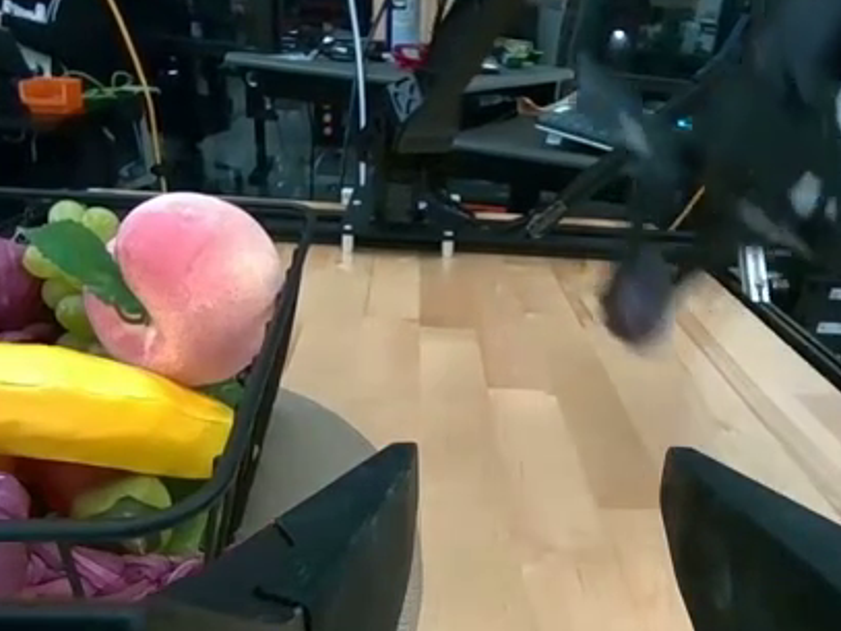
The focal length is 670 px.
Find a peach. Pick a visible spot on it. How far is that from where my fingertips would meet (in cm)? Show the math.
Where the fingertips would meet: pixel (544, 474), depth ≈ 11.0 cm
Peach: pixel (195, 251), depth ≈ 25.8 cm
Forward = object depth − fingertip depth = 25.8 − 11.0 = 14.8 cm
Right of the fingertips ≈ -12.1 cm
Down from the fingertips ≈ -6.0 cm
Total distance = √(forward² + right² + down²) = √(14.8² + (-12.1)² + (-6.0)²) = 20.0 cm
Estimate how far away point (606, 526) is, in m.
0.369
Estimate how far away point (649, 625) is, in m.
0.304
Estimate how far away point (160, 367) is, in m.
0.255
